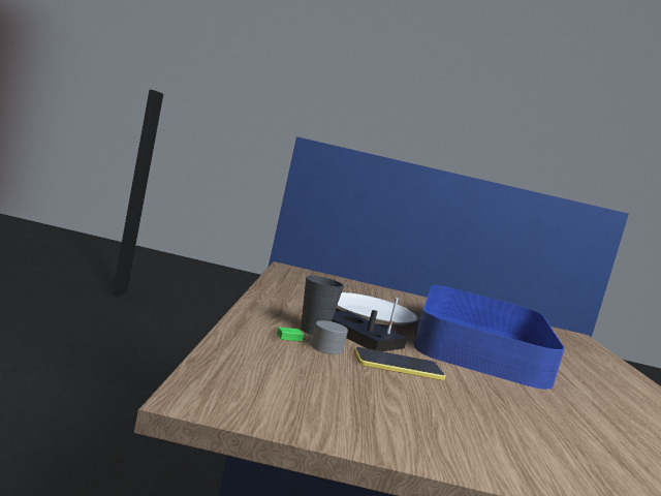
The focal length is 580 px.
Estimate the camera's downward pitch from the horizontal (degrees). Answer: 8
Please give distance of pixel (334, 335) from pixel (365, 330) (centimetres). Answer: 13
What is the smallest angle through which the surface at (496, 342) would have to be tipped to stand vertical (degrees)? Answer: 0
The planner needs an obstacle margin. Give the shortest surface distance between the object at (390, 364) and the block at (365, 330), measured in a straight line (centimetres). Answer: 1
